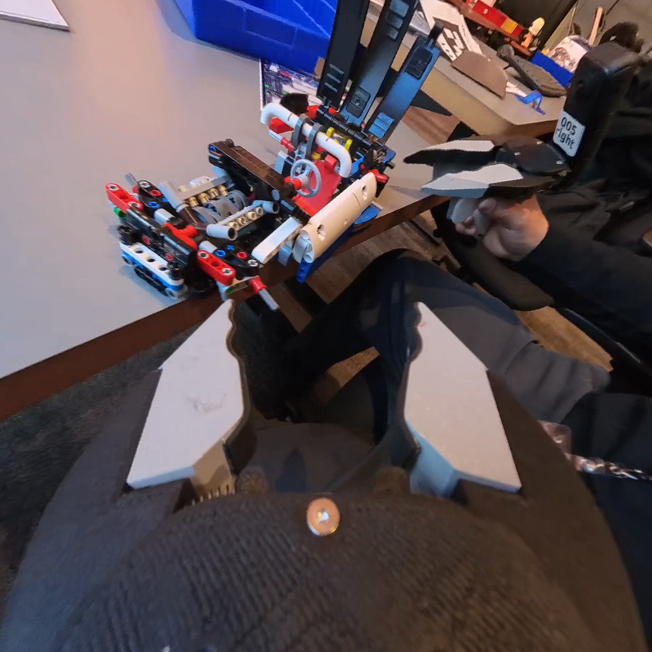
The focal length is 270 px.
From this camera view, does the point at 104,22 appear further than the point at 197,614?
Yes

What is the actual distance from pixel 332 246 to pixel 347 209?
0.106ft

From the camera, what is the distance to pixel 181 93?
11.09 inches

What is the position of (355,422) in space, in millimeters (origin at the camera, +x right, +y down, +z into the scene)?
(35, 115, 325)

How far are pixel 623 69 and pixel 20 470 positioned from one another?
3.532 ft

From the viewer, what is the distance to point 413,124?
19.98 inches

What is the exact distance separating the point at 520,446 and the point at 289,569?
5.8 cm

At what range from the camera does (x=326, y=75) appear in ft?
0.755

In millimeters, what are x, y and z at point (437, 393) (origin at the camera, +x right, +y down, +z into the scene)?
(32, 20, 79)

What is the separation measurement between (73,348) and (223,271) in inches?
3.06

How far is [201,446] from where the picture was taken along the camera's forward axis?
2.57 inches

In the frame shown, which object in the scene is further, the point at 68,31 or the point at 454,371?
the point at 68,31

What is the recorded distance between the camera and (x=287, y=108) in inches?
8.82

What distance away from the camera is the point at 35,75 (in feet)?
0.720

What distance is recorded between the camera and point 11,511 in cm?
54.1

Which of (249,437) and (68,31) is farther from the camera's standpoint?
(68,31)

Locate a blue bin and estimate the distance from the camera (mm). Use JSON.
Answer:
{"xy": [261, 24], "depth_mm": 373}

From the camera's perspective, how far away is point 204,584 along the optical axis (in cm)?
4.2

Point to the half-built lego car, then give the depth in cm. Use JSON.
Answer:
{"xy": [247, 208], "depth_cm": 17.1}
